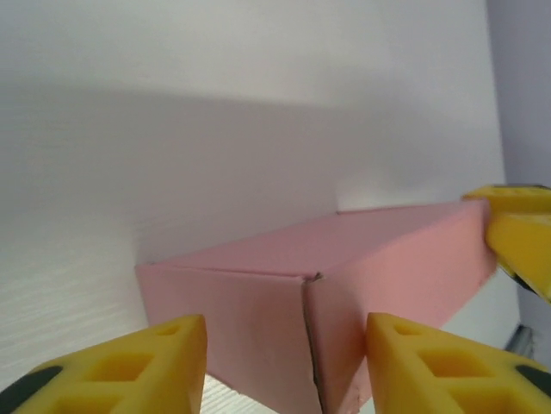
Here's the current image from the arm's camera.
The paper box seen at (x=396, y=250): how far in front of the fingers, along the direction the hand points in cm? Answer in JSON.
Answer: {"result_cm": 1.8}
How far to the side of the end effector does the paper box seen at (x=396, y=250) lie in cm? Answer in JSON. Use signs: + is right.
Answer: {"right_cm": 3.5}
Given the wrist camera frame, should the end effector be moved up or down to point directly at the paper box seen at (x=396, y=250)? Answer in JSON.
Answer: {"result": "up"}
